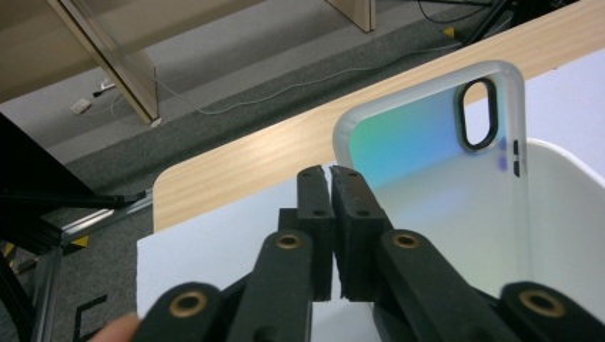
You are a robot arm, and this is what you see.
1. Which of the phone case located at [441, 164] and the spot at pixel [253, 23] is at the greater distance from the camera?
That would be the spot at pixel [253, 23].
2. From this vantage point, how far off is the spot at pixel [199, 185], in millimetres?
314 mm or so.
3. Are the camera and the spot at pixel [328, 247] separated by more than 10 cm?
no
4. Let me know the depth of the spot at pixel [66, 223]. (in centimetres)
I'd say 120.7 cm.
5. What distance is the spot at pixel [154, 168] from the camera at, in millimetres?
Estimated at 1331 mm.
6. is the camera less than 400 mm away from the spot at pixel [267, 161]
yes
